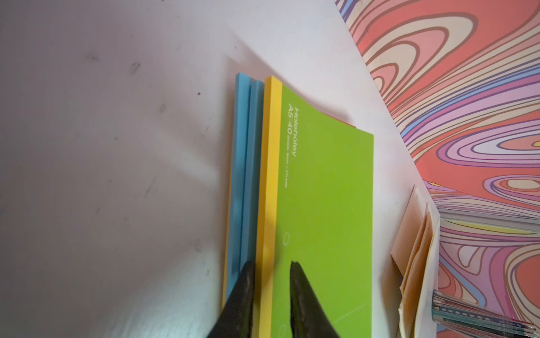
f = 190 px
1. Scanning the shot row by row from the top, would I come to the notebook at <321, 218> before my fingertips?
yes
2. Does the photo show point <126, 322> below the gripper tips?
yes
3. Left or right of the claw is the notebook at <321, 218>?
right
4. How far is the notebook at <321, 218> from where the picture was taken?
13.4 centimeters
